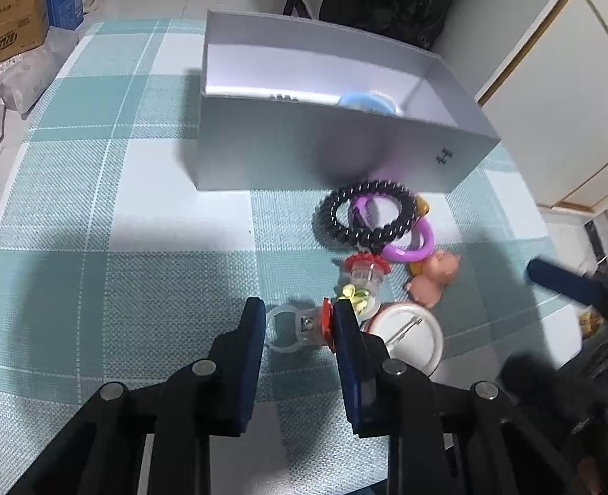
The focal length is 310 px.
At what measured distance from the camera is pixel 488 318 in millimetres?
174

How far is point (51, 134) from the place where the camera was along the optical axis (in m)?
0.137

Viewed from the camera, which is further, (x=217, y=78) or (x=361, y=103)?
(x=361, y=103)

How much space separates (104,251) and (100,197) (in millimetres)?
32

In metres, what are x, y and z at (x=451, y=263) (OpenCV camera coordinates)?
(0.081, 0.009, 0.156)

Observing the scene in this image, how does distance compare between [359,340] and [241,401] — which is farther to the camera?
[359,340]

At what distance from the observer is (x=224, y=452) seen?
10.4cm

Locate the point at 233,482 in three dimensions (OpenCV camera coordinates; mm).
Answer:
(-28, 98, 99)

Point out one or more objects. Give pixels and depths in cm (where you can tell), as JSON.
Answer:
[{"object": "checked teal cloth", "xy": [122, 203], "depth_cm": 13.7}, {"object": "grey box", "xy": [338, 153], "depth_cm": 15.0}, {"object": "white round badge", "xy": [412, 338], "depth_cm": 14.1}, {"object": "purple ring", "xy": [418, 248]}, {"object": "black bead bracelet", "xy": [338, 213]}, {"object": "blue bangle", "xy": [368, 100]}]

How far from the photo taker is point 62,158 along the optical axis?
0.440 ft

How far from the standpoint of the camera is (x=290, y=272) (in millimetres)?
150

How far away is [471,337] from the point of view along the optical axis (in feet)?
0.535

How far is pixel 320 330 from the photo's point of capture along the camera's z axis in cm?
12.8

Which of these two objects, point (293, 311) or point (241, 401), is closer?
point (241, 401)

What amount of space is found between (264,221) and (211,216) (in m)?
0.027

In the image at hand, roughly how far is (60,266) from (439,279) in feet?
0.633

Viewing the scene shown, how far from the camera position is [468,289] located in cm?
17.9

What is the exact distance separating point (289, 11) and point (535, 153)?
921 millimetres
